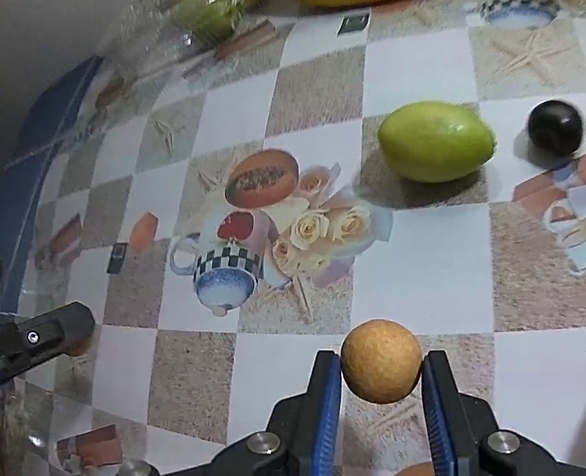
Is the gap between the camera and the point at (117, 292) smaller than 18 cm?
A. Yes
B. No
B. No
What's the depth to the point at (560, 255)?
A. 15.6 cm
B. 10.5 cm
A. 15.6 cm
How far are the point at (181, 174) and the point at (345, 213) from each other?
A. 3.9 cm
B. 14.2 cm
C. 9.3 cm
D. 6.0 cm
B. 14.2 cm
